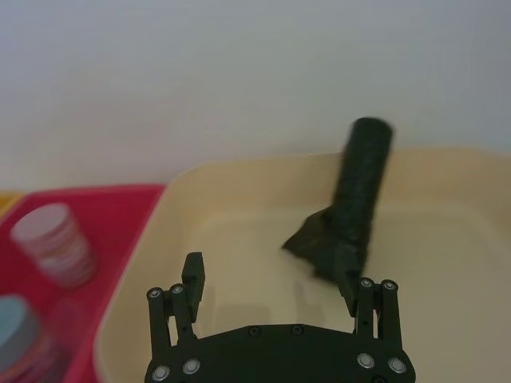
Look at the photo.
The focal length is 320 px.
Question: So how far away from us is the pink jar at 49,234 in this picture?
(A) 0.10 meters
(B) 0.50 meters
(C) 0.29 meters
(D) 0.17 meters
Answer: C

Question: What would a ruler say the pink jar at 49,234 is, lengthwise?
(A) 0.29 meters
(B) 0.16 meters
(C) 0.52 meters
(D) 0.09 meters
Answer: D

